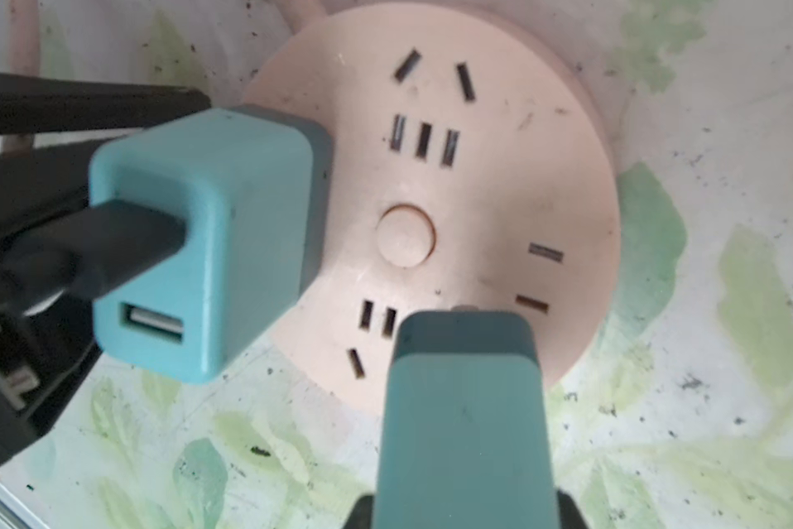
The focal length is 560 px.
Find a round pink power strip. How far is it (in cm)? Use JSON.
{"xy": [502, 181], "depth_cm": 12.4}
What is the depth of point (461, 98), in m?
0.121
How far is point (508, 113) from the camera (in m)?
0.120
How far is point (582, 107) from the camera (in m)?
0.117
